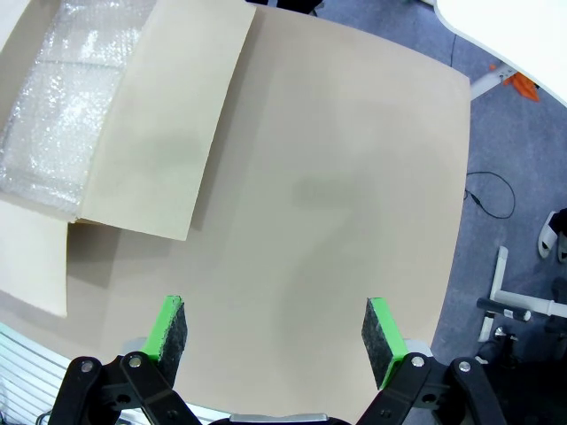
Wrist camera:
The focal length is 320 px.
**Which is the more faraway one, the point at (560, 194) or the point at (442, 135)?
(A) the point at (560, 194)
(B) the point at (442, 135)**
A

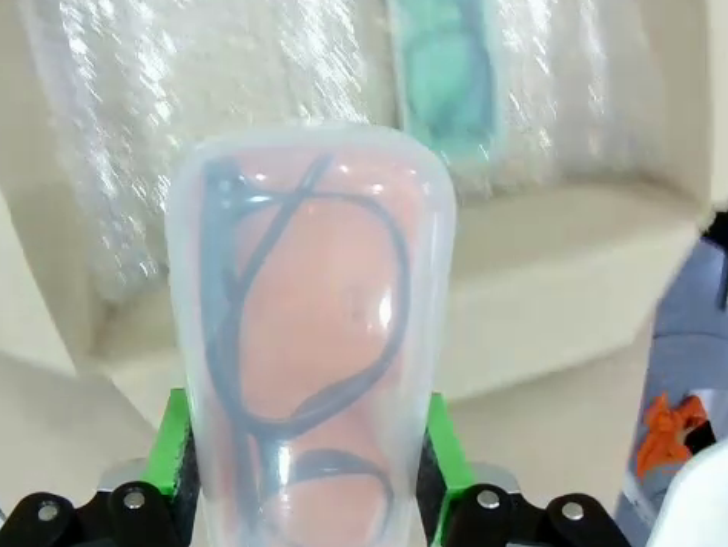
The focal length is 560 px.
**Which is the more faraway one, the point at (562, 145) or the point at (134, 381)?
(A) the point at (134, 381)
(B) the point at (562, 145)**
B

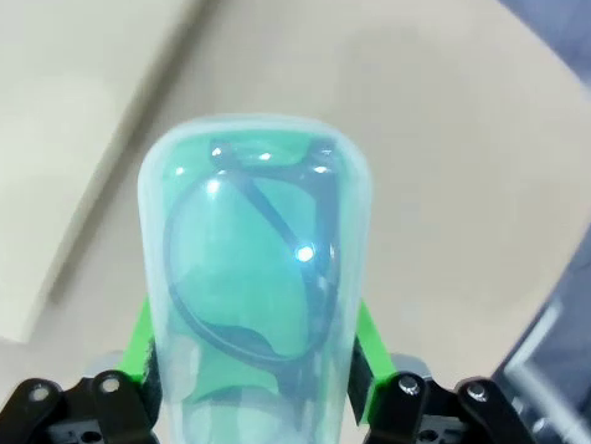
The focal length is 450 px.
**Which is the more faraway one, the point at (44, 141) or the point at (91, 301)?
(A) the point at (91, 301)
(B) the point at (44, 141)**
A

